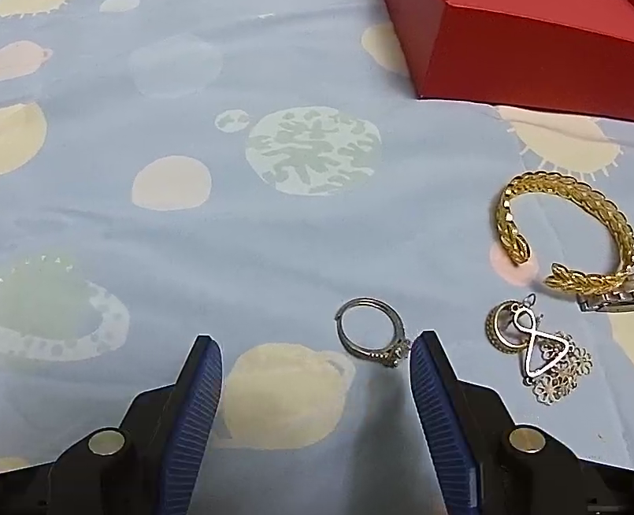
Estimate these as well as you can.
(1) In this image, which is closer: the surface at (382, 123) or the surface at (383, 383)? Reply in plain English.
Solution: Of the two, the surface at (382, 123) and the surface at (383, 383), the one nearest the camera is the surface at (383, 383).
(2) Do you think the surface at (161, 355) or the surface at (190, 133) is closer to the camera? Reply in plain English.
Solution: Comparing the surface at (161, 355) and the surface at (190, 133), the smaller distance from the camera belongs to the surface at (161, 355).
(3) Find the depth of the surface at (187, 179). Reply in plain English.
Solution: The range from the camera to the surface at (187, 179) is 17.1 cm.
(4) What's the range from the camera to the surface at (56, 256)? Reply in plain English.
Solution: The surface at (56, 256) sits 14.9 cm from the camera.
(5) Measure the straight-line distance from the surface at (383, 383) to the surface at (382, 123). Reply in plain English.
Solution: A string stretched from the surface at (383, 383) to the surface at (382, 123) would measure 10.8 cm.
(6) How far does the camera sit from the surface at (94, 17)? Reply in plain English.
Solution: The depth of the surface at (94, 17) is 22.6 cm.
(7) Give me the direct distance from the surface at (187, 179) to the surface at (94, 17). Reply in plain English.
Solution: Between the surface at (187, 179) and the surface at (94, 17), the distance is 14.0 cm.
